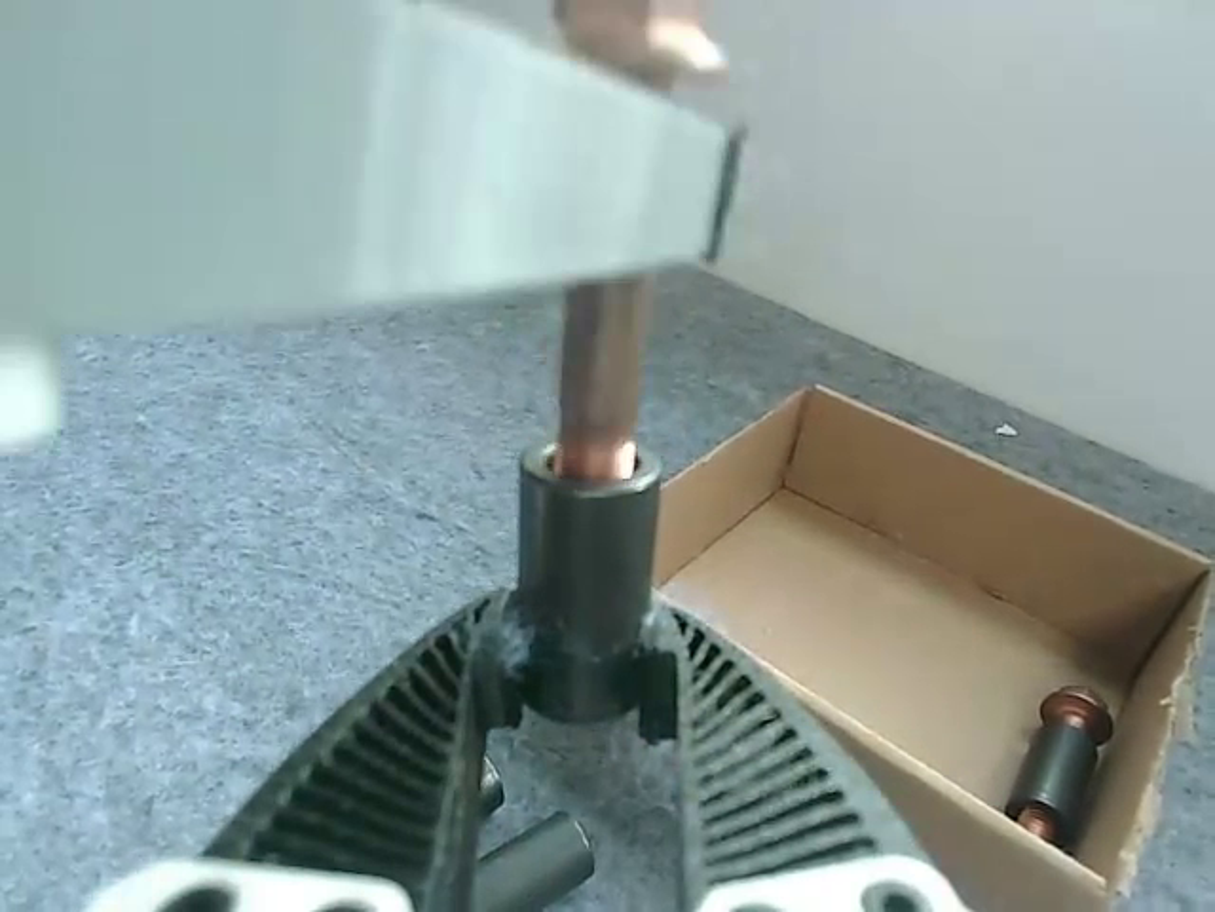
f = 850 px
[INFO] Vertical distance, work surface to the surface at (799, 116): 11.2 centimetres.
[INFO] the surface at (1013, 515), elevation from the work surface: 3.8 centimetres.
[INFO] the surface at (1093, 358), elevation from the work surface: 4.0 centimetres.
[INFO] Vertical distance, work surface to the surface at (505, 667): 13.0 centimetres.
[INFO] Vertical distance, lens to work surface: 21.5 centimetres.
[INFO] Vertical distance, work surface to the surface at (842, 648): 0.0 centimetres.
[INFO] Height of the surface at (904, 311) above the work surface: 2.6 centimetres.
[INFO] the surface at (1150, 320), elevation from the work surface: 6.7 centimetres.
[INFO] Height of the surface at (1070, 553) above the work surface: 3.3 centimetres.
